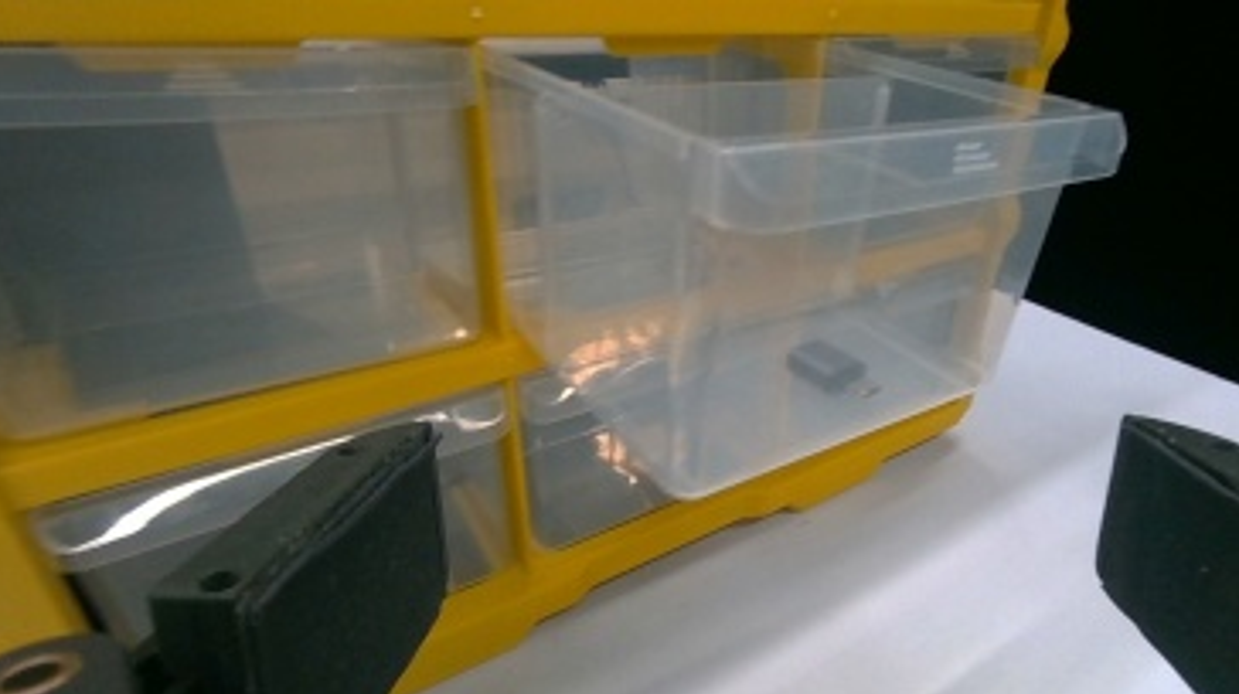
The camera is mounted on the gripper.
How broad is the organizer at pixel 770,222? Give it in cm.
14.3 centimeters.

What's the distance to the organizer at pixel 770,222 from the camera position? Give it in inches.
4.8 inches.

